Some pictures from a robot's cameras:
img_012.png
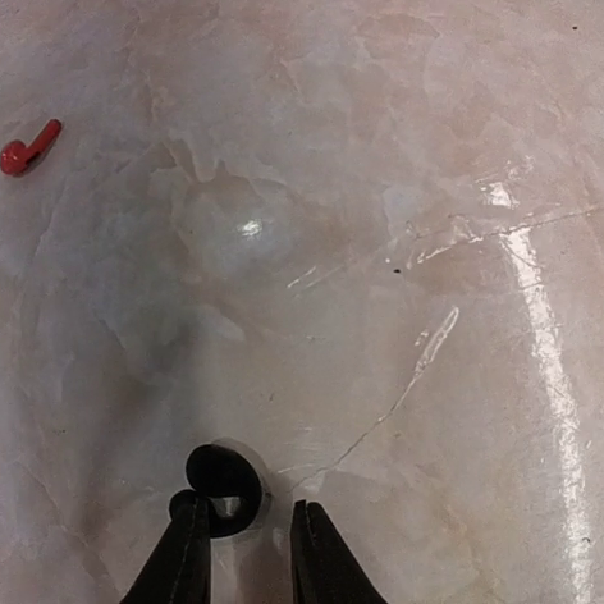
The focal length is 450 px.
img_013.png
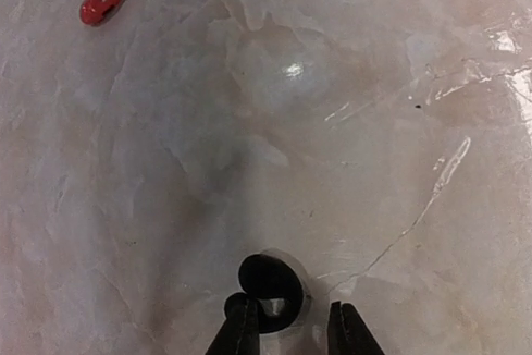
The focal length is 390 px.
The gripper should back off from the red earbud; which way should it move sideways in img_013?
Right

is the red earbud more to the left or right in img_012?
Left

